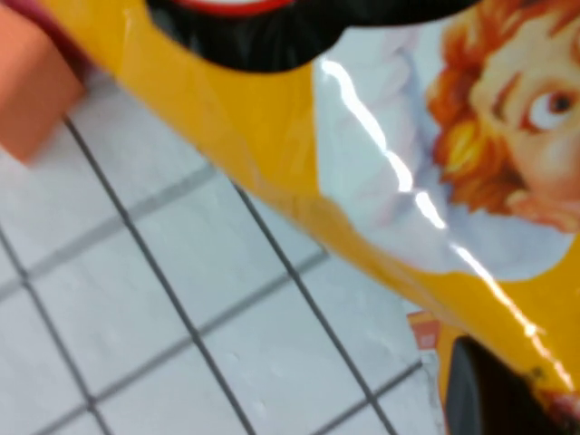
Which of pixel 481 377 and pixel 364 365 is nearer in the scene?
pixel 481 377

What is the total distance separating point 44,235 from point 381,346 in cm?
12.3

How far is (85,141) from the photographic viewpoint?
20.2 centimetres

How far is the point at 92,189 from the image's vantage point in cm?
19.8

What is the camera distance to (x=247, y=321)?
0.620ft

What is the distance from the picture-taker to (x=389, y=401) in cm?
18.5

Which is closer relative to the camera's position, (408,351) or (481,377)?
(481,377)

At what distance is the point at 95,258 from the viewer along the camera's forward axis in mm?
192

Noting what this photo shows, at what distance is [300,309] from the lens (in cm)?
19.1

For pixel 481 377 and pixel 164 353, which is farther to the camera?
pixel 164 353

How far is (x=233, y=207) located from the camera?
19.8 cm

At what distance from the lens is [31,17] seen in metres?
0.175

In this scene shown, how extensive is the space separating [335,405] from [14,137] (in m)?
0.139

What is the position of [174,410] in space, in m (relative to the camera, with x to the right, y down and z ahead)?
(-0.037, 0.059, 0.182)

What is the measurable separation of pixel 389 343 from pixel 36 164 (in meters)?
0.140

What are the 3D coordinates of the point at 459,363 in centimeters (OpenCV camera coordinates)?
(3.3, 2.6, 10.7)

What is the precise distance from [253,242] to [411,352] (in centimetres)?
6.7
